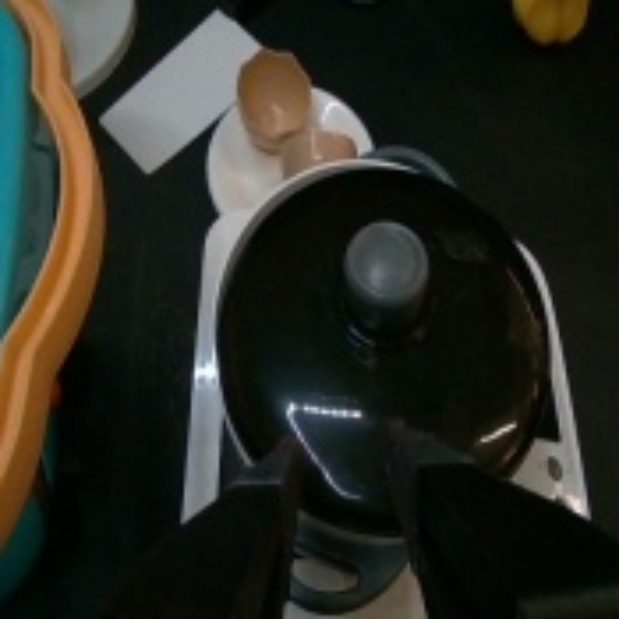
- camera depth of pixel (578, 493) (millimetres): 229
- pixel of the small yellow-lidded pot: Not visible.
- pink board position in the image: Not in frame.
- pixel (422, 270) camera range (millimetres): 163
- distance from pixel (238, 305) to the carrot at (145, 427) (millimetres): No carrot visible.
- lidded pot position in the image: (373, 305)
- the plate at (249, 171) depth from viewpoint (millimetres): 330
